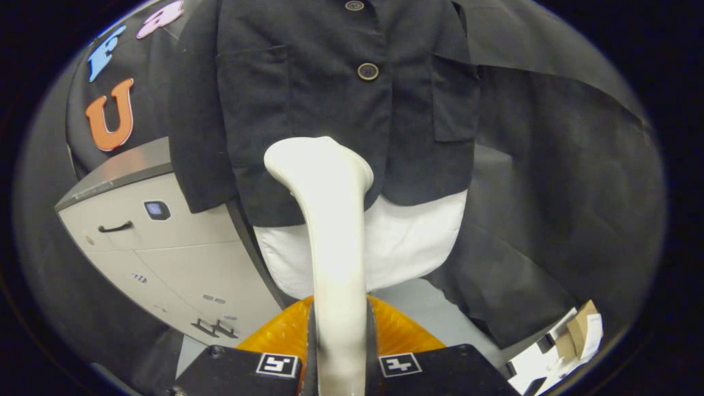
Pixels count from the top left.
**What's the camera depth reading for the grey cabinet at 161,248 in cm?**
About 25.6 cm

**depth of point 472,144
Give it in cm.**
About 28.2 cm

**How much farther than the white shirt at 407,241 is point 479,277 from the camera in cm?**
About 55.5 cm

